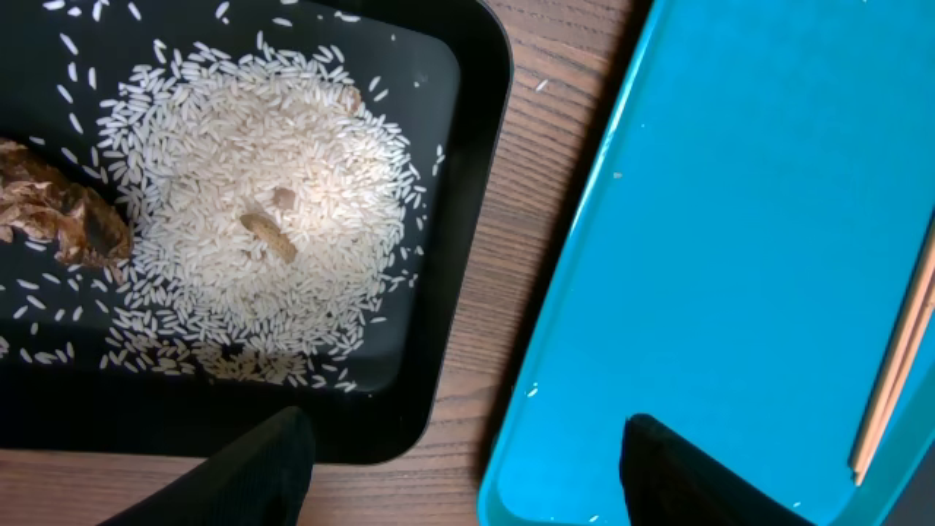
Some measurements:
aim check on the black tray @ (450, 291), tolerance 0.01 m no
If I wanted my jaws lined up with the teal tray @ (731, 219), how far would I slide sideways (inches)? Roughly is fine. Close to 5 in right.
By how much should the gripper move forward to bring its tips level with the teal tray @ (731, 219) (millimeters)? Around 164 mm forward.
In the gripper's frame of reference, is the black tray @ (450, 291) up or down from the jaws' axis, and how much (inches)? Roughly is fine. The gripper should go 1 in down.
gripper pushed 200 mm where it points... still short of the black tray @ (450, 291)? no
